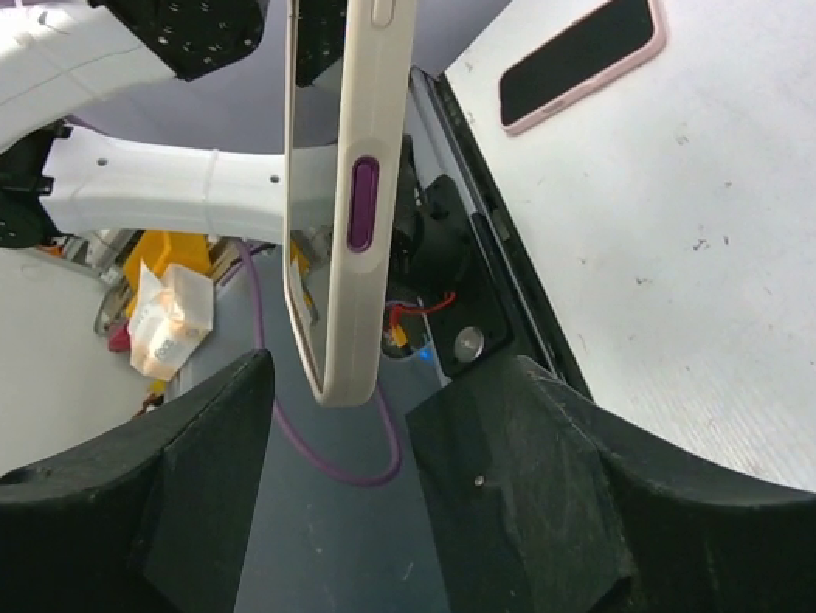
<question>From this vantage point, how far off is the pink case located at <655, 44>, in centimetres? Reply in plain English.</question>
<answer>The distance between the lens and the pink case located at <655, 44> is 45.5 cm.</answer>
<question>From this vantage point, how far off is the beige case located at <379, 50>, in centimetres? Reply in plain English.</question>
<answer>The distance between the lens and the beige case located at <379, 50> is 10.7 cm.</answer>
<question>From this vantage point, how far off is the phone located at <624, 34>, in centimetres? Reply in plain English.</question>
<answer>The distance between the lens and the phone located at <624, 34> is 47.6 cm.</answer>
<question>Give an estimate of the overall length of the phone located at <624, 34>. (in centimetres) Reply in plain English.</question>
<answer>Physically, the phone located at <624, 34> is about 15.0 cm in length.</answer>
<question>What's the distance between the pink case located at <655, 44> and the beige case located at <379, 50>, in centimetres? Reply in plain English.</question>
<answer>The Euclidean distance from the pink case located at <655, 44> to the beige case located at <379, 50> measures 42.4 cm.</answer>
